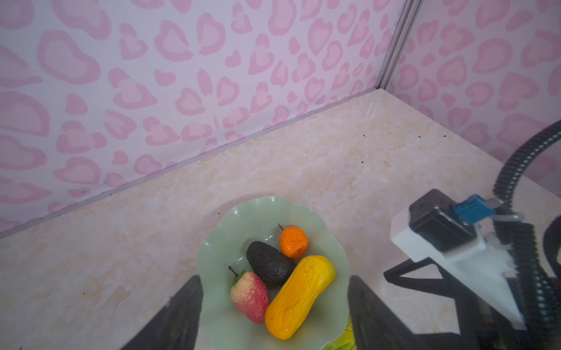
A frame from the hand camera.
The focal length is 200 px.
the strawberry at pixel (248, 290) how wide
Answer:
5.3 cm
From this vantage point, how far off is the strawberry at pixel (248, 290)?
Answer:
28.2 cm
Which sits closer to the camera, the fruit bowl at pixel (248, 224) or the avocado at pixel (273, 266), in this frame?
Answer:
the avocado
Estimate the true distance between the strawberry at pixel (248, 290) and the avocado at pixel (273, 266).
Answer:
4.8 cm
